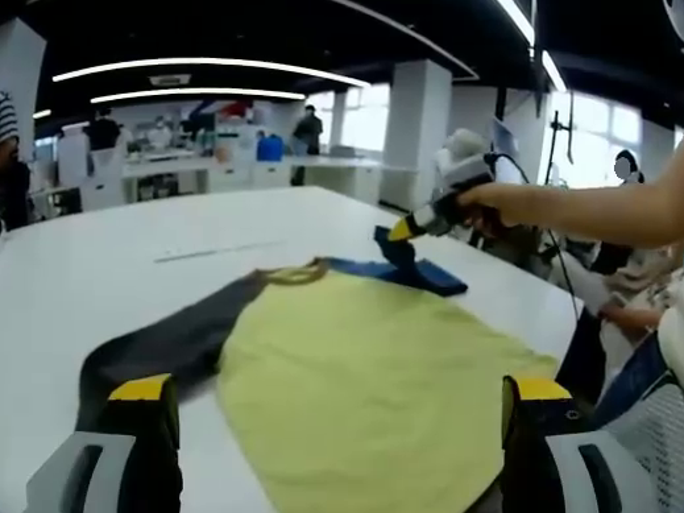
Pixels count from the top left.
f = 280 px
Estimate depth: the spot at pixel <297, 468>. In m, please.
0.166 m
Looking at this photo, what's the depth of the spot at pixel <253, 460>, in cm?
16.6 cm
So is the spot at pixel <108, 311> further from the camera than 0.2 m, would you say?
yes
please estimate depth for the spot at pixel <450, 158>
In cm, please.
35.0 cm
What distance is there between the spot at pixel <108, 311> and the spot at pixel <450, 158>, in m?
0.539 m
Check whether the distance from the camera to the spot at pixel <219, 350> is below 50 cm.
yes
